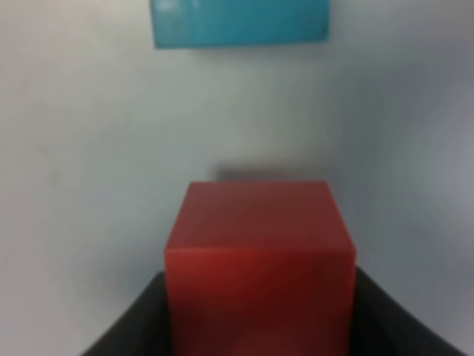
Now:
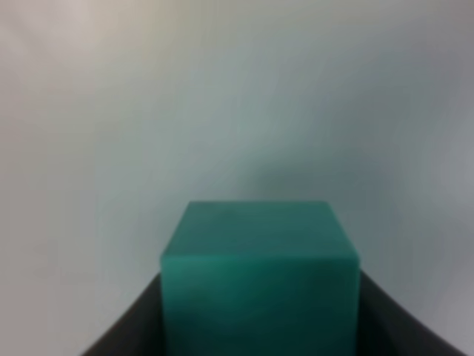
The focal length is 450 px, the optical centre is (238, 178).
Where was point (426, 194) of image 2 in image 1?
out of view
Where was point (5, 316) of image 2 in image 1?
out of view
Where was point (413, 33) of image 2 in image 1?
out of view
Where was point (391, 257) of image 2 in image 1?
out of view
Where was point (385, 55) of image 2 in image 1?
out of view
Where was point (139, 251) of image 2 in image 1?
out of view
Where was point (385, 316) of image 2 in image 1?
on the gripper
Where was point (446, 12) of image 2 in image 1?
out of view
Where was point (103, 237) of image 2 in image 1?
out of view
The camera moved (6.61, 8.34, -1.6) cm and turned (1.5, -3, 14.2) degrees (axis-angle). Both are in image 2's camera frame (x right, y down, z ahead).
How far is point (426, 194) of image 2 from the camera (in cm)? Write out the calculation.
In image 1: out of view, so can't triangulate
Estimated depth ≈ 22.2 cm
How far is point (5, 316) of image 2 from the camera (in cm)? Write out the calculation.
In image 1: out of view, so can't triangulate
Estimated depth ≈ 22.0 cm
